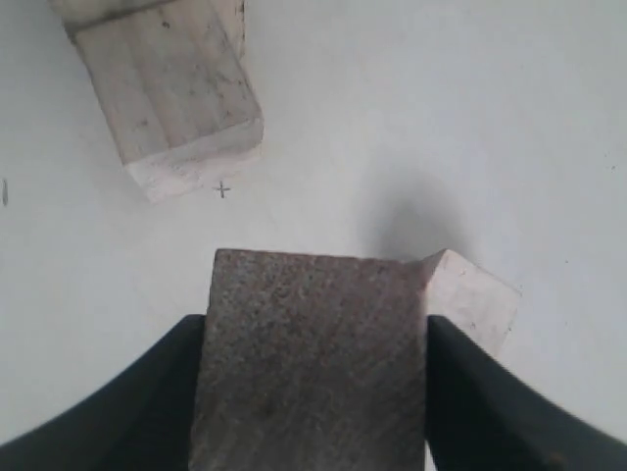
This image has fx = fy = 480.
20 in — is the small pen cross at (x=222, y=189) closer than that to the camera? yes
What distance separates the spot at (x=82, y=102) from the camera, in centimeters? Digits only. 25.4
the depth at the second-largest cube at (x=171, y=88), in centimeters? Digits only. 19.4
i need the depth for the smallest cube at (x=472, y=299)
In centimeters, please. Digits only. 21.6
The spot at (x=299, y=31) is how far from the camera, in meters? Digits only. 0.278
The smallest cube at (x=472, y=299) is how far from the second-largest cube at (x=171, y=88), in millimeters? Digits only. 157
